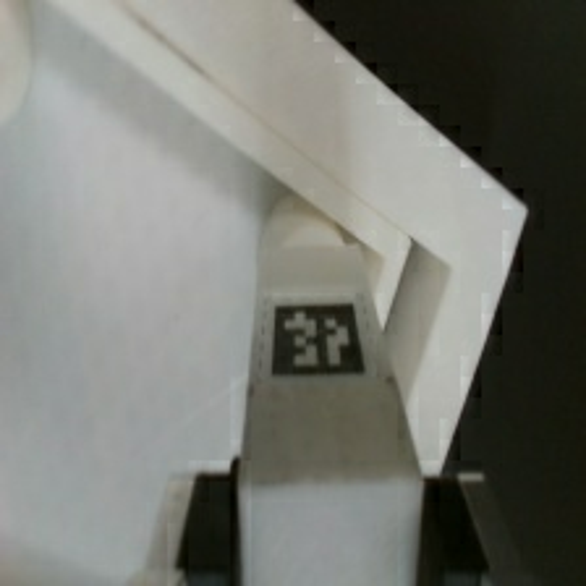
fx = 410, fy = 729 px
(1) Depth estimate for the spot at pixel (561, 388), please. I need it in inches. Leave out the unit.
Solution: 7.6
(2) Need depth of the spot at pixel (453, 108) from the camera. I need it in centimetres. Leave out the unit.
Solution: 16.1
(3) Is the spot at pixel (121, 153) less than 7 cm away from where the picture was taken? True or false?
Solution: false
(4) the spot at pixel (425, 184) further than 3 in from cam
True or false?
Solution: true
